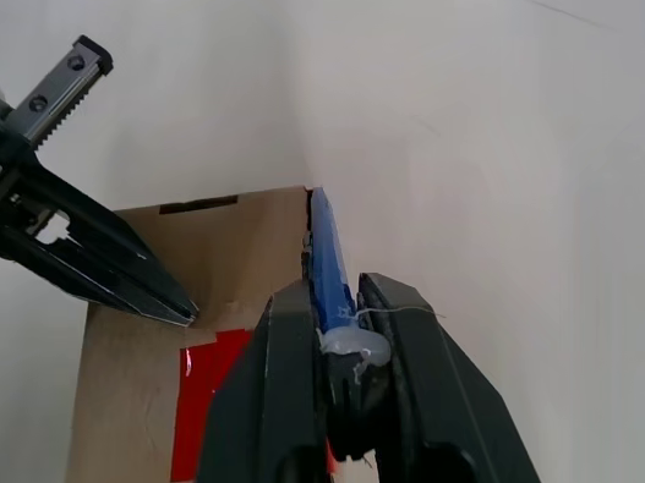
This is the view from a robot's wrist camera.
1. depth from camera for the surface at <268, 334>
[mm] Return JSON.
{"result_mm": 72}
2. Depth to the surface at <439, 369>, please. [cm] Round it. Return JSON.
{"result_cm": 7}
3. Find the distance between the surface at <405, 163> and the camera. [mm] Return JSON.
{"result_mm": 252}
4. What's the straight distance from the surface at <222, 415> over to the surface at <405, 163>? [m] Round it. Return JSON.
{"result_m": 0.21}
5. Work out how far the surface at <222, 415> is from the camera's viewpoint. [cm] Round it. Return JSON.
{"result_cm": 6}
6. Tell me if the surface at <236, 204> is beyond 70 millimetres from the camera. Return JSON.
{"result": true}
